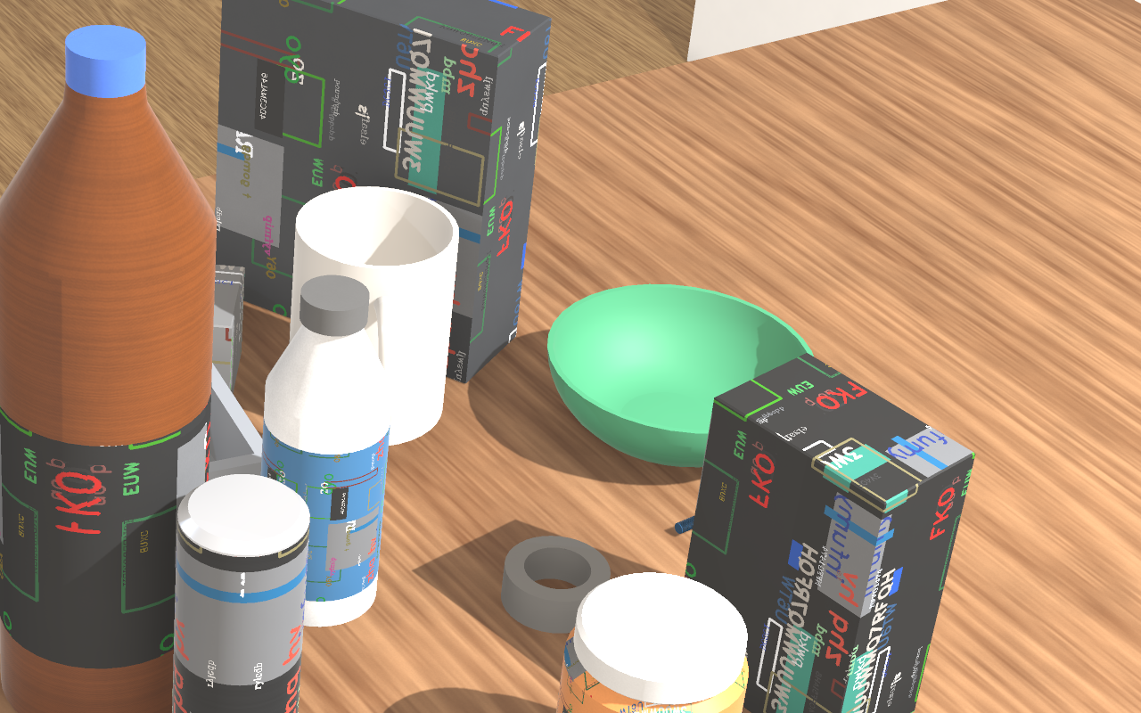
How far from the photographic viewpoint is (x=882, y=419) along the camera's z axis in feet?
3.54

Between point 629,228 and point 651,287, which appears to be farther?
point 629,228

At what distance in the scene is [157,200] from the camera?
951 millimetres

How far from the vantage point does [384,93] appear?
1268 mm

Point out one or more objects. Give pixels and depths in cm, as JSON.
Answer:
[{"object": "bottle", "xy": [100, 390], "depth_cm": 97.2}, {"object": "box", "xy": [827, 537], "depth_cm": 105.6}]

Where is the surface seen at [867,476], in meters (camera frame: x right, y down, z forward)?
(0.125, 0.050, 1.040)

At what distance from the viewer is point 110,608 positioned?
40.60 inches

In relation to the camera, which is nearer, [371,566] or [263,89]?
[371,566]

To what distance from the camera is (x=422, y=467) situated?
1264 mm

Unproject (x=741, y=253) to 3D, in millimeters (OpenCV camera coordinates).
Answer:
(102, -61, 1482)

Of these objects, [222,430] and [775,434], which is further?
[222,430]

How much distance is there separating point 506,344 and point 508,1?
7.273ft

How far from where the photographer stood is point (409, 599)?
1.17 metres

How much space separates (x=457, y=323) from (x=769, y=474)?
0.962 ft

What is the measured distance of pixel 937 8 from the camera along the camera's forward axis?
181.4 cm

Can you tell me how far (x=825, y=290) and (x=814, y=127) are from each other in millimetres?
210

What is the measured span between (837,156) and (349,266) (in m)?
0.48

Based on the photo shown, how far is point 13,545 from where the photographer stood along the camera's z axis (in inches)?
40.54
